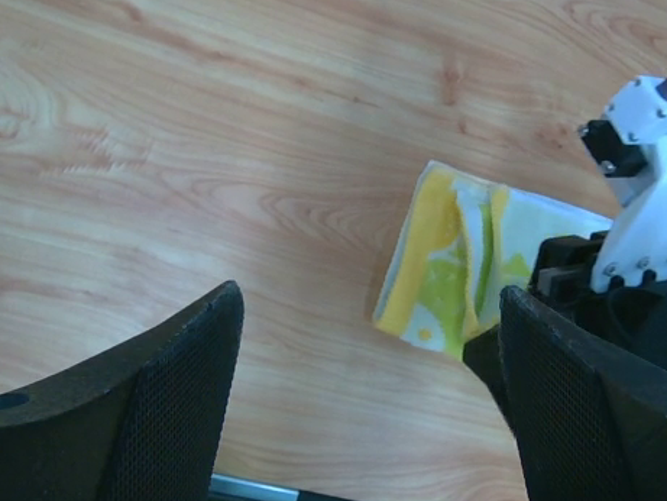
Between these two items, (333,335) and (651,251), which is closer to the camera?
(651,251)

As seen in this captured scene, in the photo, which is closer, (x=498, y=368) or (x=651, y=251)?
(x=651, y=251)

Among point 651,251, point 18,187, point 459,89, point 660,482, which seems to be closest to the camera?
point 660,482

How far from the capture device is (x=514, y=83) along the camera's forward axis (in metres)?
0.388

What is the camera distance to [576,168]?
1.291 feet

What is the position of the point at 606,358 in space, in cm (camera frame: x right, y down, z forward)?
(4.7, 1.9, 9.5)

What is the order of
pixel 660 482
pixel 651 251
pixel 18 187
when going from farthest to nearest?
1. pixel 18 187
2. pixel 651 251
3. pixel 660 482

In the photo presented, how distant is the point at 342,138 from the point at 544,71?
0.520 feet

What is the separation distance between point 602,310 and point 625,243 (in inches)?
1.06

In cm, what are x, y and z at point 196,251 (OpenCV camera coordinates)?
(-8.4, 0.0, 35.4)

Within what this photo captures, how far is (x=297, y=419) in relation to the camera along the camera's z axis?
1.187ft

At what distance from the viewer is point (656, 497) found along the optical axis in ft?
0.218

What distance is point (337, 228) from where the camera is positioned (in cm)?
36.7

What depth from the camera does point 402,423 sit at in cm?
37.2

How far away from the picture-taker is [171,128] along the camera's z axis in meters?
0.353

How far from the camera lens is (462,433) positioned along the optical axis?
378 mm

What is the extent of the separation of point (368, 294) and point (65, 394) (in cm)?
29.5

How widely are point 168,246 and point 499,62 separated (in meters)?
0.256

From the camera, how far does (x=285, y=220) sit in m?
0.363

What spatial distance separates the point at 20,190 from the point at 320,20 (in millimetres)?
211

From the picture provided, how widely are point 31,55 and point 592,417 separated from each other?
367 mm

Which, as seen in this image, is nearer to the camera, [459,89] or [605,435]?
[605,435]

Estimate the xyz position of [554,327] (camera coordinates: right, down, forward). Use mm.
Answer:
(44, 15, 110)
